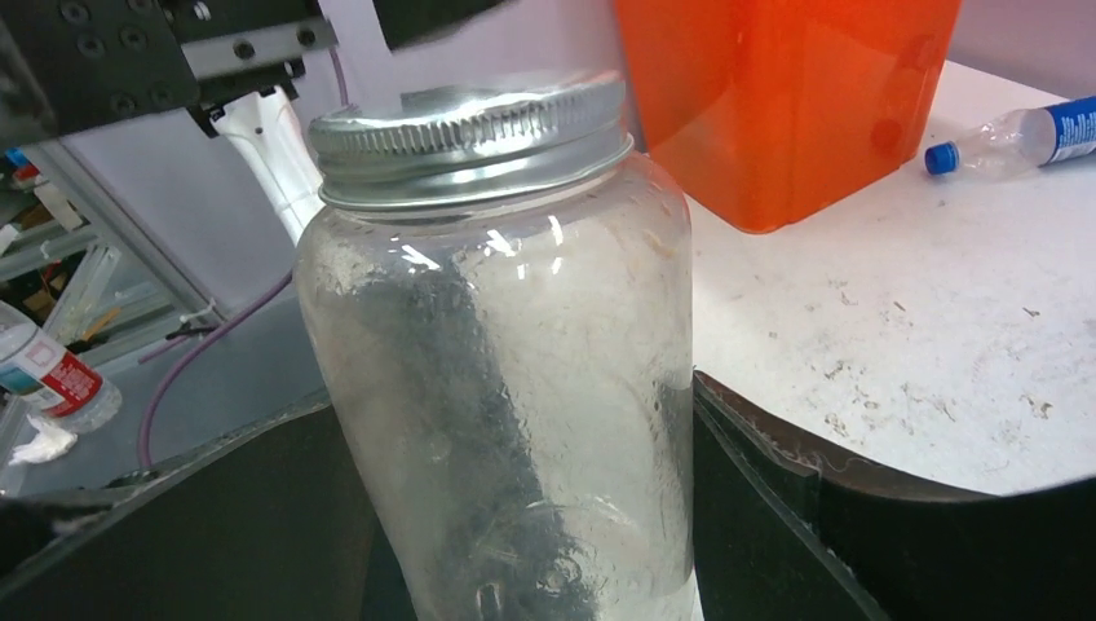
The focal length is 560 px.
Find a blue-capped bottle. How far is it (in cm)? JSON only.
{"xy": [1029, 139], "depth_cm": 53.8}
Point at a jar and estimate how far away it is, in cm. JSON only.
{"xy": [493, 274], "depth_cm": 7.6}
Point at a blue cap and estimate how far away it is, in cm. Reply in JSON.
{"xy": [941, 155], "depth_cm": 56.4}
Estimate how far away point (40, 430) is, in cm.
63.0
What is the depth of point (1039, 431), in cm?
38.2
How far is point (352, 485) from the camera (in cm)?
11.0
